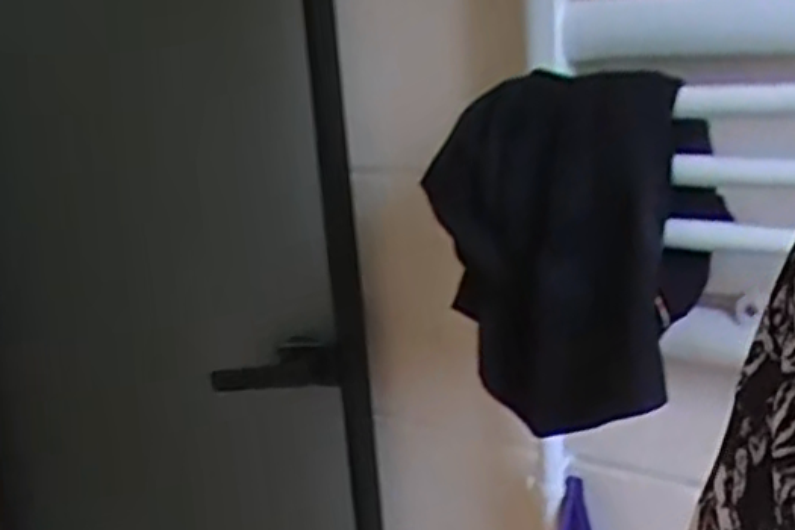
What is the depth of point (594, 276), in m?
0.631
